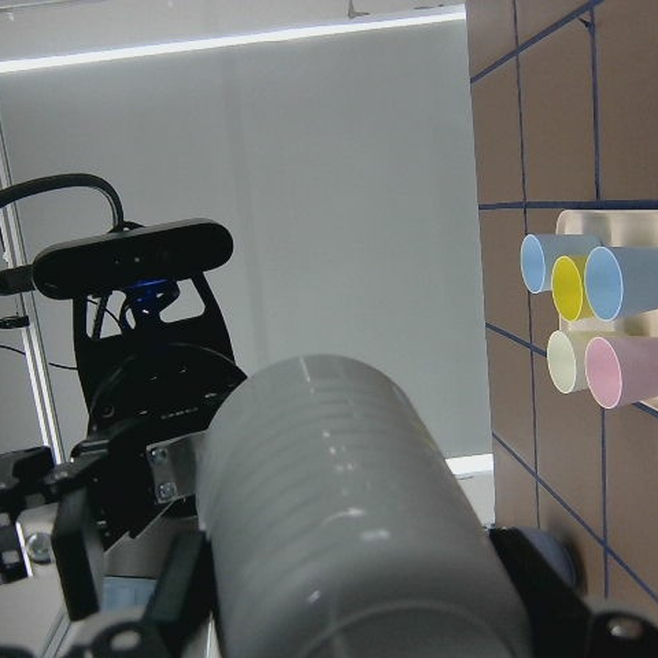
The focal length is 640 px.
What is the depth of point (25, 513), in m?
0.185
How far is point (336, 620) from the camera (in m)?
0.104
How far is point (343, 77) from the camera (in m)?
1.979
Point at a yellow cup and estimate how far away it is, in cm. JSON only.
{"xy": [568, 273], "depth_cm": 73.3}
